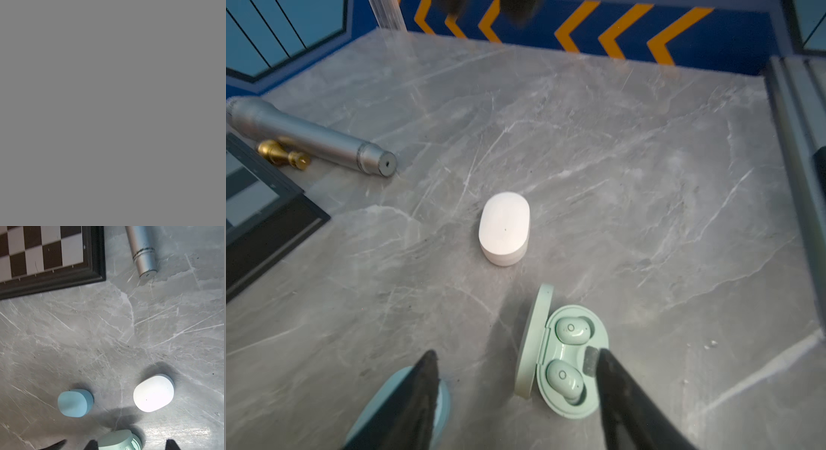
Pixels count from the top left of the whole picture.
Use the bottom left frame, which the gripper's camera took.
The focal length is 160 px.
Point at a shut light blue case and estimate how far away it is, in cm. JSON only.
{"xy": [75, 402], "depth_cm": 26.0}
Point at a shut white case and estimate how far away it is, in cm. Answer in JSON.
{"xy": [153, 394], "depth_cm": 21.6}
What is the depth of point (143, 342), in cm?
24.3
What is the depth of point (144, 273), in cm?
21.0
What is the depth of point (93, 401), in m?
0.27
